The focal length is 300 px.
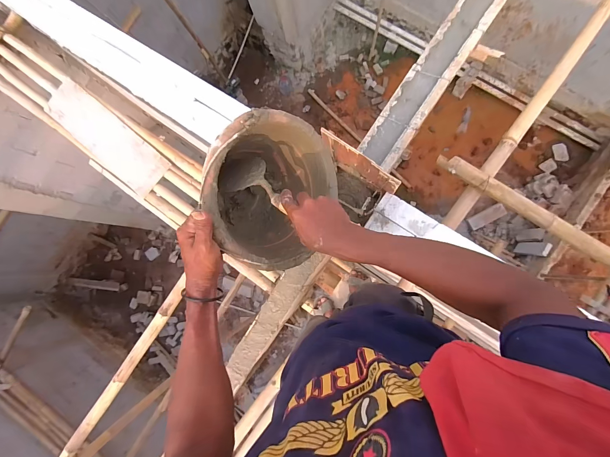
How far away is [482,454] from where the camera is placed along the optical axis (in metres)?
0.168

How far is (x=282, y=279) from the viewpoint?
138.5 cm

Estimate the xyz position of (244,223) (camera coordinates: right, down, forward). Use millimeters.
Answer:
(-132, -11, 644)

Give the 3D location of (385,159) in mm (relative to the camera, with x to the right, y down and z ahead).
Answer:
(363, -313, 1340)

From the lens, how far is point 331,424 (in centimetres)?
28.3

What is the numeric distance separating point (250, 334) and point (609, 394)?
4.431ft

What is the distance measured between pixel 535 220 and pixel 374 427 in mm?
1550

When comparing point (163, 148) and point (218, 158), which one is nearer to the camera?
point (218, 158)

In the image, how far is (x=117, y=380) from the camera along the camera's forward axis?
65.01 inches

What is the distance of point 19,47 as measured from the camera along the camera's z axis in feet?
6.319

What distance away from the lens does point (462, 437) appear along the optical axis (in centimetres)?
18.2

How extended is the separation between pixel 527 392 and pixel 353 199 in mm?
920

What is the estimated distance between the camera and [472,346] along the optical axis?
27.7 cm

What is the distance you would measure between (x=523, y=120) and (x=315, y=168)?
1.451 m

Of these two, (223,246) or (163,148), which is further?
(163,148)

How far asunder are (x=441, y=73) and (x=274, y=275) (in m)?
1.267

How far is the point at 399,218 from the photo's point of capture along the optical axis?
96.3cm

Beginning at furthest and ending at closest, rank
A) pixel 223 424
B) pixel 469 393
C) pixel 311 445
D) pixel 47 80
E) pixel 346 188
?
1. pixel 47 80
2. pixel 346 188
3. pixel 223 424
4. pixel 311 445
5. pixel 469 393

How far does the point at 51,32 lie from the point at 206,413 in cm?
251.9

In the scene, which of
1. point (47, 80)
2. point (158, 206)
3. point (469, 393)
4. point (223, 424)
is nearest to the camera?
point (469, 393)

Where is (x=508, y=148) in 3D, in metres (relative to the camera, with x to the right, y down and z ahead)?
(0.994, -0.392, 1.448)

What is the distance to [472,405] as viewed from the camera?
0.197 meters

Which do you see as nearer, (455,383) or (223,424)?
(455,383)
